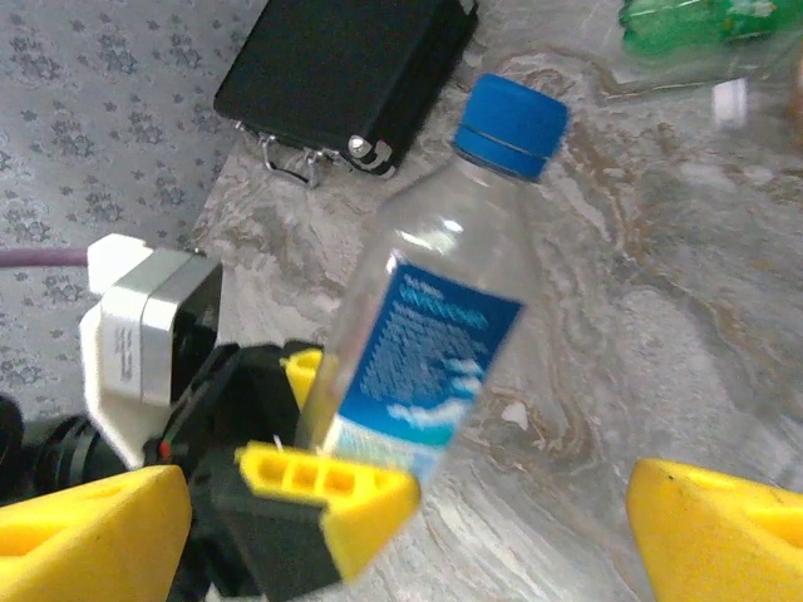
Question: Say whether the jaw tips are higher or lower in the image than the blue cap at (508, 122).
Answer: lower

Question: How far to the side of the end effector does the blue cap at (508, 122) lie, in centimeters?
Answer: right by 2.8 cm

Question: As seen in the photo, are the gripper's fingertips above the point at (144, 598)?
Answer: yes

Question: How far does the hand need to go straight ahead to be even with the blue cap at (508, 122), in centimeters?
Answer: about 7.0 cm

